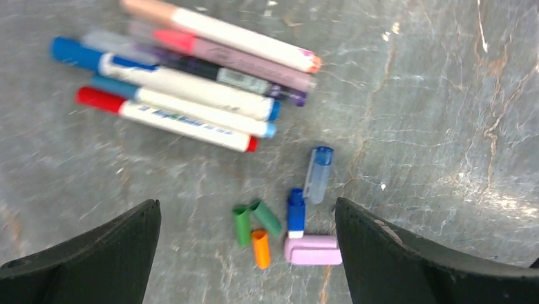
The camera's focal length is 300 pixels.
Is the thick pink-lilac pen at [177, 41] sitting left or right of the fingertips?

left

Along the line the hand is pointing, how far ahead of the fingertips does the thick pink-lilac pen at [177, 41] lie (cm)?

9.1

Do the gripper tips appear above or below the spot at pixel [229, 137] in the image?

below

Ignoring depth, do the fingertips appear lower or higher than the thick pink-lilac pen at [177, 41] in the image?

lower

